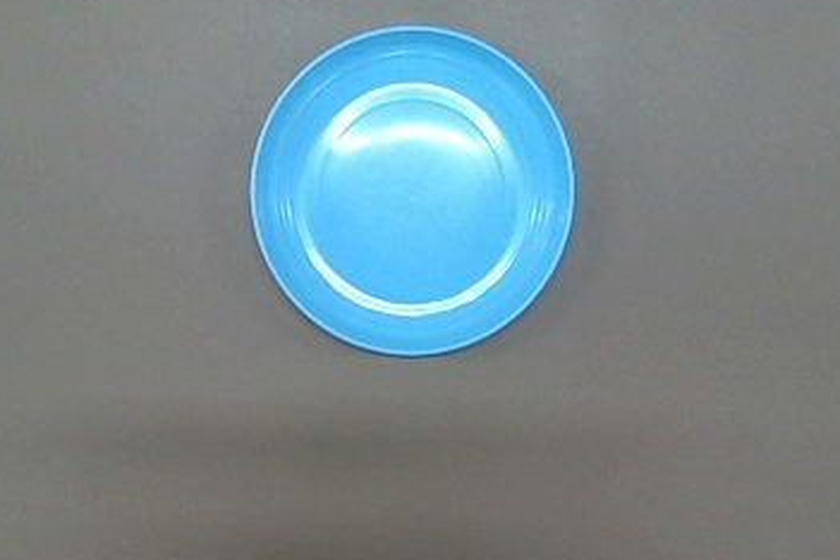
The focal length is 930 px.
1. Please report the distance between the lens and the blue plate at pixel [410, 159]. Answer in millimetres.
578 millimetres
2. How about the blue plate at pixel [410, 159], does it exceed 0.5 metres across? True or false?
false
